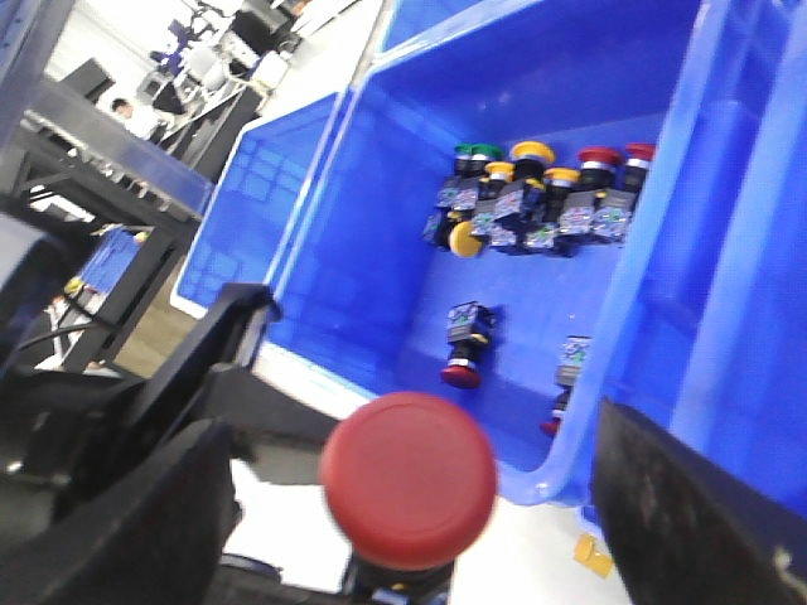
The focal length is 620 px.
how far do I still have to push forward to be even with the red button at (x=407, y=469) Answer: 1.3 centimetres in the pointing direction.
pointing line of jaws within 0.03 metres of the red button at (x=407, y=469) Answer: Yes
